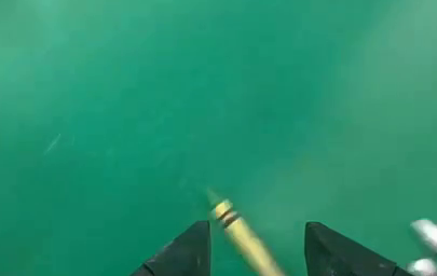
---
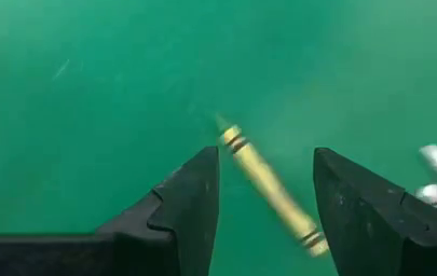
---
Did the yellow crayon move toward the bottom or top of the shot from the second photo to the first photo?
bottom
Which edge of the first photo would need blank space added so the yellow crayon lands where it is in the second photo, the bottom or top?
bottom
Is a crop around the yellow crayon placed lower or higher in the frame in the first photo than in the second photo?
lower
